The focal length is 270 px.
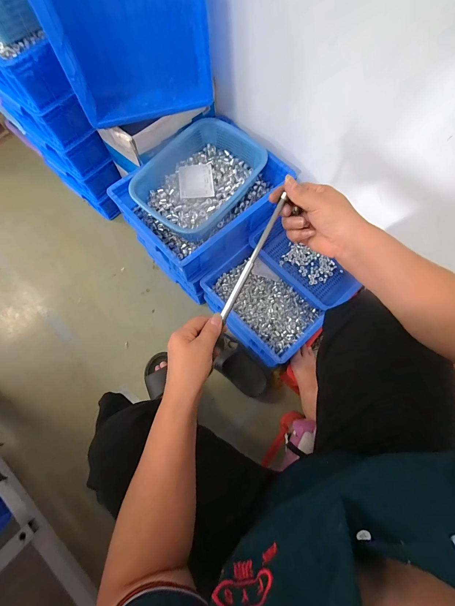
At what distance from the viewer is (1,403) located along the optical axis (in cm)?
80.4

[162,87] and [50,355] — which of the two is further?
[50,355]

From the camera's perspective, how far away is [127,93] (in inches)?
26.36

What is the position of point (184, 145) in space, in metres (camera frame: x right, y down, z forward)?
(-0.120, -0.442, 0.766)

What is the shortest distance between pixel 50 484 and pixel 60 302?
1.773 ft

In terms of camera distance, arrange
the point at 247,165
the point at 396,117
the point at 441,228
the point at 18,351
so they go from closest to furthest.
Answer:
the point at 396,117, the point at 441,228, the point at 247,165, the point at 18,351

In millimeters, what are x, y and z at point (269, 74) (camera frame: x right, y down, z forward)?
(95, -525, 628)

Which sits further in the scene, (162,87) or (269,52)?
(162,87)

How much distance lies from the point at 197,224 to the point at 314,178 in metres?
0.34

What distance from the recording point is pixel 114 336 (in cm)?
89.0

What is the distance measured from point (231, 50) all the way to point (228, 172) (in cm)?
25.9

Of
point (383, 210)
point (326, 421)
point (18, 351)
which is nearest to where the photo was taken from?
point (326, 421)

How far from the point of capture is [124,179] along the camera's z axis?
0.72 m

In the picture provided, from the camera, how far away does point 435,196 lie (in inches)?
21.93

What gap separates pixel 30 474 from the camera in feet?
2.36

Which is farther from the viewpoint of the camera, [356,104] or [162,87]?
[162,87]

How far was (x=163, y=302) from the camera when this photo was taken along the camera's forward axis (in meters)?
0.94

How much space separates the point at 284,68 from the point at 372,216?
1.277 feet

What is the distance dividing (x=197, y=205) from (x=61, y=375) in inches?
25.77

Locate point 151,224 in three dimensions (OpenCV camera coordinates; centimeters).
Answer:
(-21.0, -21.9, 75.8)

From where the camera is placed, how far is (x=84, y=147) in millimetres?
782

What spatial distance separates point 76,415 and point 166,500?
62.3cm

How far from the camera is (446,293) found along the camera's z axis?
30.0 centimetres
